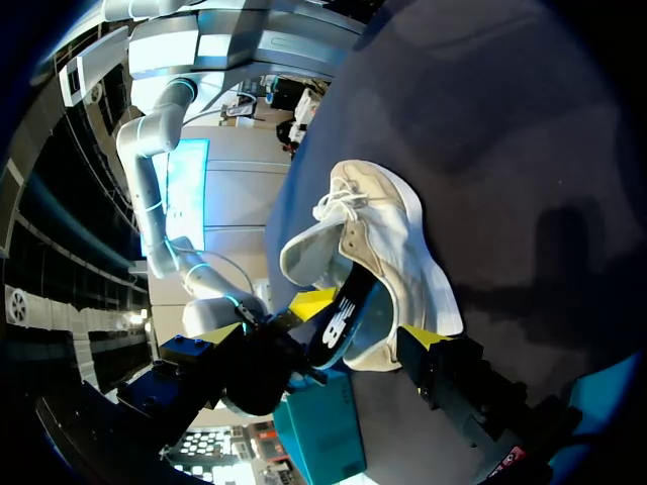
(1) What's the range from the camera to pixel (335, 393)? In m, please.
Solution: 0.36 m
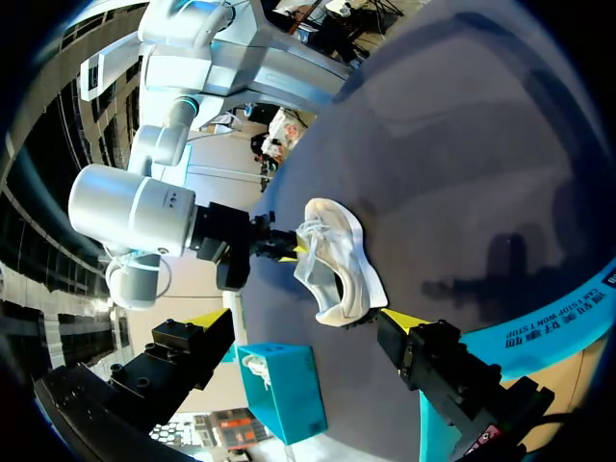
(2) What's the range from the camera to pixel (290, 200)? In m, please.
Solution: 0.67 m
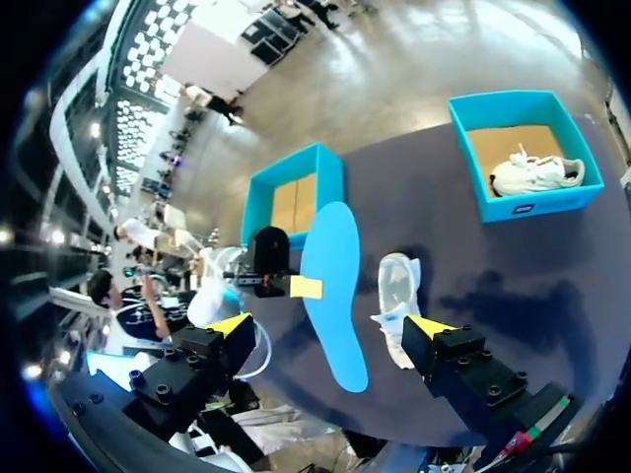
(3) What's the range from the camera to pixel (190, 211)? In m, please.
Solution: 4.27 m
